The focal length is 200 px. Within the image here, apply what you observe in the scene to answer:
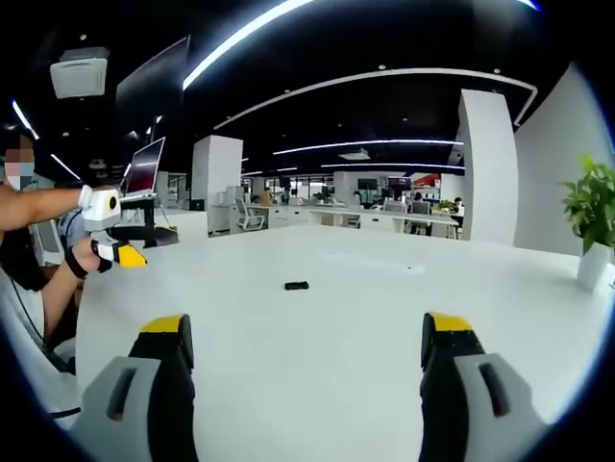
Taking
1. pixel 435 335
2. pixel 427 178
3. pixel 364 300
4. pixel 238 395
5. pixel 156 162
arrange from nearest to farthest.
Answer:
pixel 435 335 → pixel 238 395 → pixel 364 300 → pixel 156 162 → pixel 427 178

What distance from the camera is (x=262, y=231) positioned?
3.118 ft

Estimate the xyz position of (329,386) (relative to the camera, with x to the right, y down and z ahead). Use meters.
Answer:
(0.018, 0.129, 0.129)

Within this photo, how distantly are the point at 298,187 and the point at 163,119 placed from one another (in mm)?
3488

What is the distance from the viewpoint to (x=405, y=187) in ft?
13.698

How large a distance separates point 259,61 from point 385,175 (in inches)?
141.82

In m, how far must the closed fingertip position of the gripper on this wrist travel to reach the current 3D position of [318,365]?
0.075

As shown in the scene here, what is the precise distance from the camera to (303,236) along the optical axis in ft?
2.807

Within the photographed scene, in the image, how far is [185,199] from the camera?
4.800 m

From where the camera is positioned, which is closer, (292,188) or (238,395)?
(238,395)

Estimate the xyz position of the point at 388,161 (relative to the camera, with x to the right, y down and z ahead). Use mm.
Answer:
(1915, -1609, 4294)

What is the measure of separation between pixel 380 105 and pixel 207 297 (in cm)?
346.8

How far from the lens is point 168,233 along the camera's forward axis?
0.321 m

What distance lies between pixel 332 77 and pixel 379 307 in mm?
2816

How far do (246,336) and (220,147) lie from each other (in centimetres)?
503.8

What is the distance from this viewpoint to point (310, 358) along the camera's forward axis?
0.165 m

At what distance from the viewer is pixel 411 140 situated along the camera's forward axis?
357.9cm

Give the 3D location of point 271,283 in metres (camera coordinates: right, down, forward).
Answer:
(-0.065, 0.097, 0.353)

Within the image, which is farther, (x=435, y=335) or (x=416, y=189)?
(x=416, y=189)

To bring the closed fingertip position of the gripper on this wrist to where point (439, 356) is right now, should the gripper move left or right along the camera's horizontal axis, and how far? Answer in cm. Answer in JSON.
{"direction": "right", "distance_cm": 4.6}

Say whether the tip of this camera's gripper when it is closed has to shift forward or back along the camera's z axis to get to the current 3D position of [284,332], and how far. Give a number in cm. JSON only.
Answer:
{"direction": "forward", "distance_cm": 8.0}

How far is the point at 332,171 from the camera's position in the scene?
439.4 cm

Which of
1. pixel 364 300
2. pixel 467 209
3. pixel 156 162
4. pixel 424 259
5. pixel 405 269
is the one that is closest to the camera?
pixel 364 300

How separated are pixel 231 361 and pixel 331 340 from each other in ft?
0.351

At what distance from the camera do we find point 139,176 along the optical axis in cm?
61.5

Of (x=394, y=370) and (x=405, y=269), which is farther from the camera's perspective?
(x=405, y=269)

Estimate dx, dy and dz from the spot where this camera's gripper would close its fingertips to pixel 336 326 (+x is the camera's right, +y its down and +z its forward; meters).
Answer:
(0.024, 0.061, 0.093)
